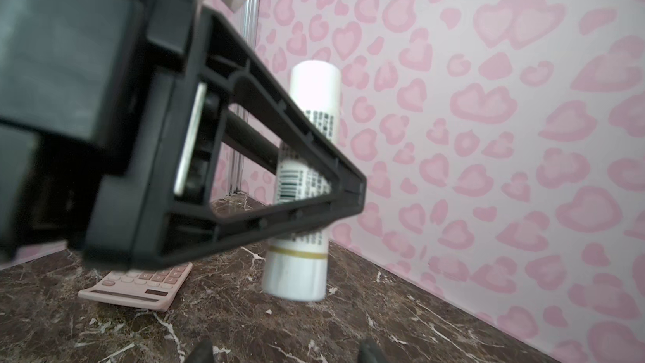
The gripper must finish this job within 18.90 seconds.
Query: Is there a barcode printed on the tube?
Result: Yes, there is a barcode printed on it.
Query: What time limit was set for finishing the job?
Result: 18.90 seconds
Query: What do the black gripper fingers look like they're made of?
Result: They look like they're made of black plastic.
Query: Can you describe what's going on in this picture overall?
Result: A black gripper reaches in from the left, with a white cylindrical tube at its fingers. Below is a dark brown marbled surface with a pink calculator on it. Behind everything is a pale pink backdrop covered in pink hearts and blotches.
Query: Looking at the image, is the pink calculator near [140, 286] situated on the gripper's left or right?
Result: left
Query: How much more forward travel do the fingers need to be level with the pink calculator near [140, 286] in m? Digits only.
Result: 0.243
